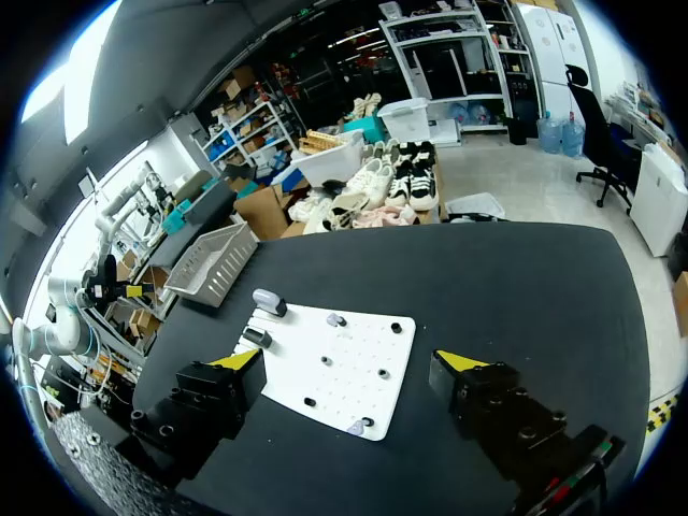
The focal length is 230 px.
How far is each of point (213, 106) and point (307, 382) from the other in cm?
529.7

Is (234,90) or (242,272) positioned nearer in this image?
(242,272)

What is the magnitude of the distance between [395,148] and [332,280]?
1.014 m

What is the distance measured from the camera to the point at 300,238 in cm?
54.0

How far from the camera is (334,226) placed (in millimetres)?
867

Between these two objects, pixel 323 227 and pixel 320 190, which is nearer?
pixel 323 227

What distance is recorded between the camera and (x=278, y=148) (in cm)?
334.2

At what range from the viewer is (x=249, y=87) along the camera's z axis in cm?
246.4

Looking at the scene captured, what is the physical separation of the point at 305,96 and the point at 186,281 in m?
3.730

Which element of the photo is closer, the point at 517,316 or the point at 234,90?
the point at 517,316

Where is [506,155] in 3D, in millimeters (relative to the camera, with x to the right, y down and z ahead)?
(1648, -1197, 1717)

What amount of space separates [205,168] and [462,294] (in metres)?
5.495

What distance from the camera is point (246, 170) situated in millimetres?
3517

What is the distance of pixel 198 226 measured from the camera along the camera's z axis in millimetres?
1235

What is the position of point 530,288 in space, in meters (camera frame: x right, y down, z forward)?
(0.244, 0.025, 0.233)

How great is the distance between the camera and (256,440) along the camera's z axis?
0.240m

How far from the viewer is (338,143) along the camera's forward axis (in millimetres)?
1184

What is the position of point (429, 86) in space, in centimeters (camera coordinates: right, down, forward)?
(94.9, -216.1, 189.3)

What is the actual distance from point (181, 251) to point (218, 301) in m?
0.948

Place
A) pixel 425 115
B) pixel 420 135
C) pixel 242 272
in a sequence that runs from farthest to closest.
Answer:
1. pixel 420 135
2. pixel 425 115
3. pixel 242 272

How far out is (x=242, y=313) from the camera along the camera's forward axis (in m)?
0.438

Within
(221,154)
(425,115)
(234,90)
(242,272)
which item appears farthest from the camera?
(221,154)

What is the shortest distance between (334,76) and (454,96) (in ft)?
6.017
